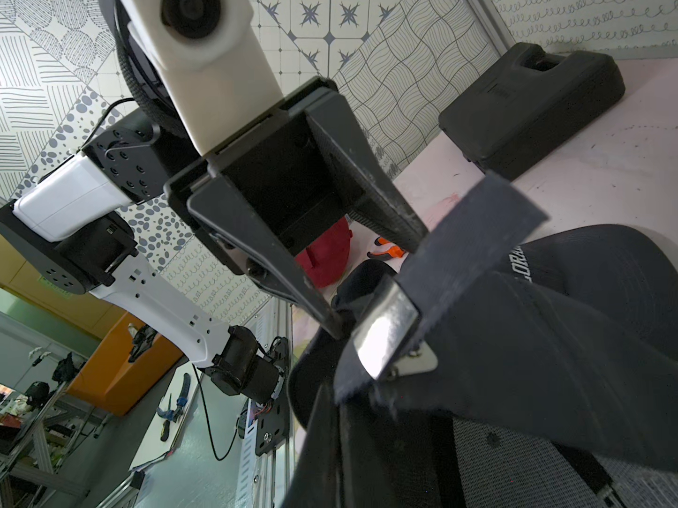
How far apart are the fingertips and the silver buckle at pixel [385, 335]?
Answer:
1.2 in.
